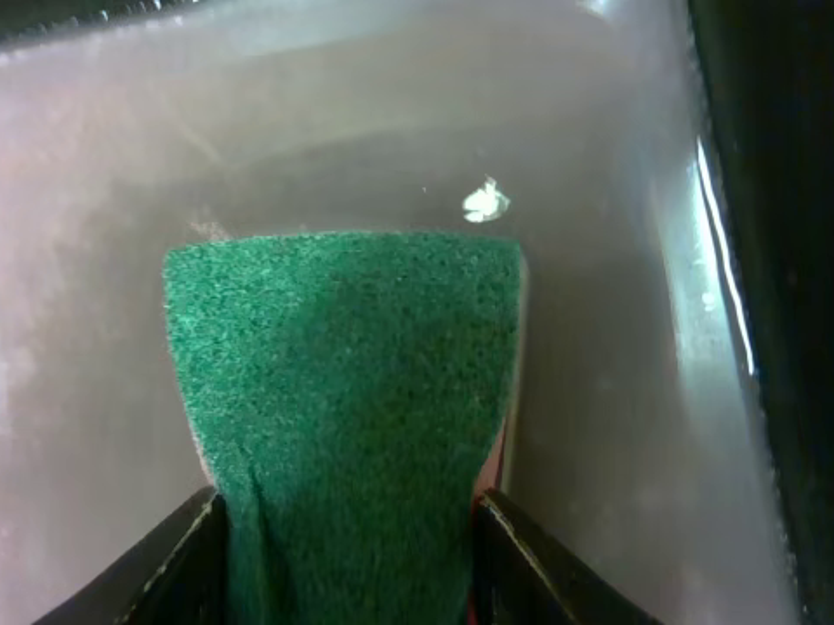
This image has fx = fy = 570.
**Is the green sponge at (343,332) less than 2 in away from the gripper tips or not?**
Yes

